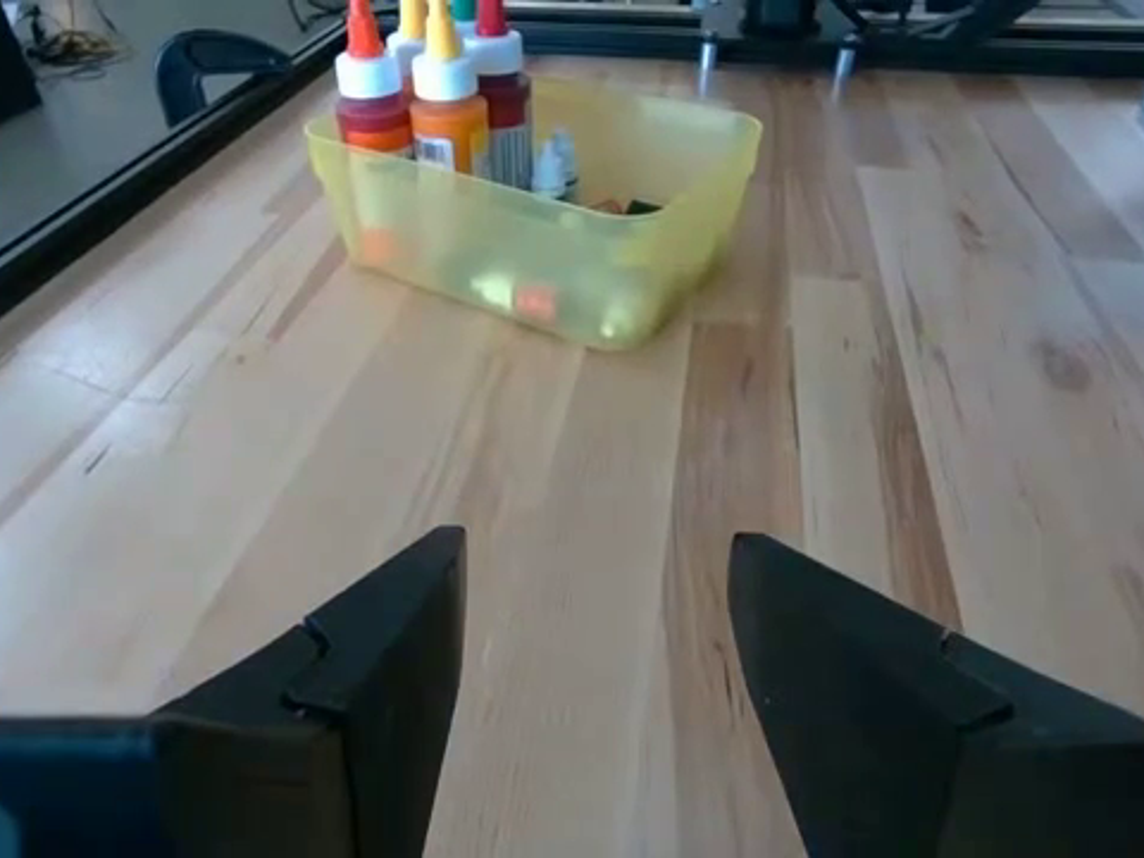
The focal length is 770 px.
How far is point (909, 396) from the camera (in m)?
0.309
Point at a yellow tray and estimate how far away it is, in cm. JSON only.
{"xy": [587, 272], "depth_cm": 31.6}
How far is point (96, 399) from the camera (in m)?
0.318
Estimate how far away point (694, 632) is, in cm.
22.9
